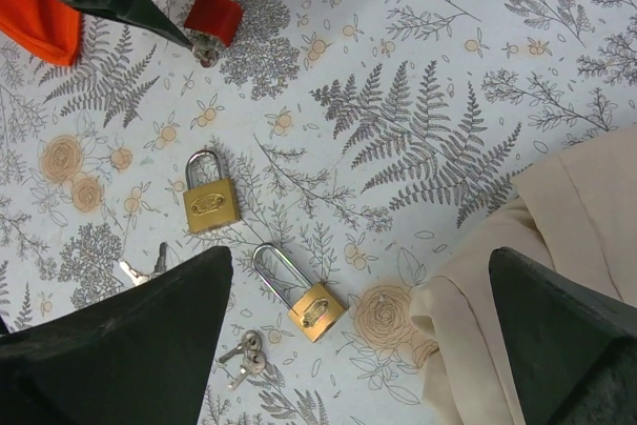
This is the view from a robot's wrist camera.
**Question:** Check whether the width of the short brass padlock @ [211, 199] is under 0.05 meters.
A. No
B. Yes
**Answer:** B

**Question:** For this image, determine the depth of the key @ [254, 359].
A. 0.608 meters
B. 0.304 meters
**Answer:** B

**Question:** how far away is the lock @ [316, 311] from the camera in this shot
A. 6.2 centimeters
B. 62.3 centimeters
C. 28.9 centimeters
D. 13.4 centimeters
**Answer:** C

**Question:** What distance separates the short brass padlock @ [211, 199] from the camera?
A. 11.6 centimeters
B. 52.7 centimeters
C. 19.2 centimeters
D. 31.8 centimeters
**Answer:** D

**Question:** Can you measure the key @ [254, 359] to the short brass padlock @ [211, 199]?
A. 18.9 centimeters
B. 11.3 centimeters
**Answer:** B

